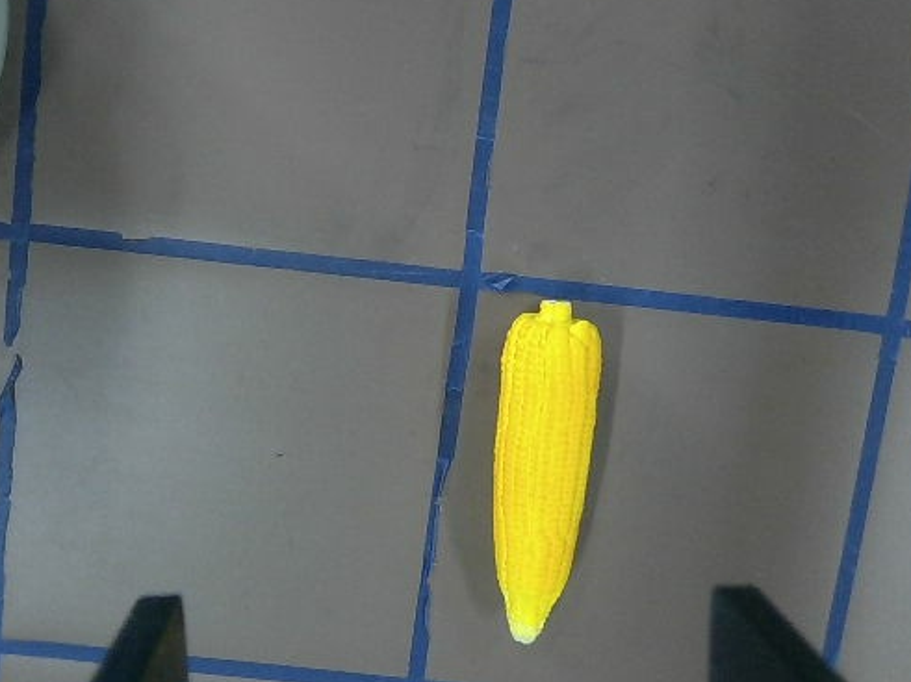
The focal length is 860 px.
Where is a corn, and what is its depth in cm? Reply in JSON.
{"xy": [553, 349], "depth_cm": 42.6}
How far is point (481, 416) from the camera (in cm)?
47.5
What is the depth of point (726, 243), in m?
0.465
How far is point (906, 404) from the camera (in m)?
0.478
